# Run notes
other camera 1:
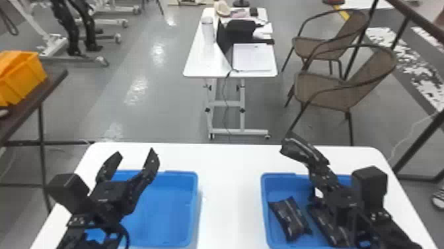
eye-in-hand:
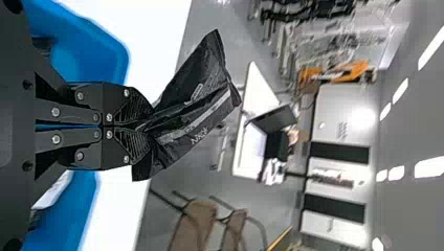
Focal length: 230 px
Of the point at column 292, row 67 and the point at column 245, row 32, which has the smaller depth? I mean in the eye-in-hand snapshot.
The point at column 245, row 32.
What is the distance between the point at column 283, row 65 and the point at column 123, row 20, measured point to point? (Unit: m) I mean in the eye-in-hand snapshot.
Approximately 4.47 m.
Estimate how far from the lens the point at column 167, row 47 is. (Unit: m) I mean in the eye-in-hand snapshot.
Approximately 0.53 m.
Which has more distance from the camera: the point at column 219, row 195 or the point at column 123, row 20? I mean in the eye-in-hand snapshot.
The point at column 219, row 195.
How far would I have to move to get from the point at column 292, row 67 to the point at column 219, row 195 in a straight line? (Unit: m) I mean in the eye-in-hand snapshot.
Approximately 3.78 m.
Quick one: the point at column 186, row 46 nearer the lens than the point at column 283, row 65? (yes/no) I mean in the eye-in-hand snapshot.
Yes.
